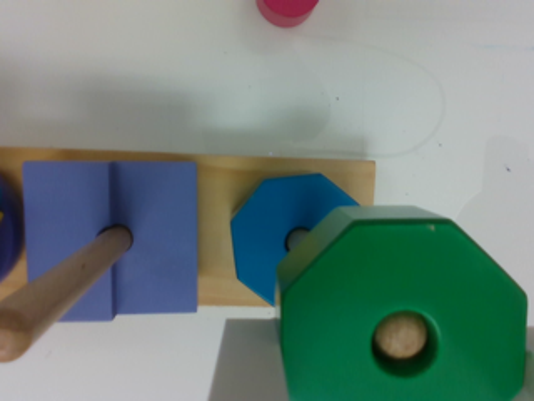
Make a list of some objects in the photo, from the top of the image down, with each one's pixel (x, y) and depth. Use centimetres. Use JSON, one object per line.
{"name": "purple square block", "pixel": [67, 204], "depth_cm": 24.2}
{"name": "dark blue round block", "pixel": [281, 206], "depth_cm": 25.8}
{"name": "dark blue round block", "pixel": [10, 208], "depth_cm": 26.8}

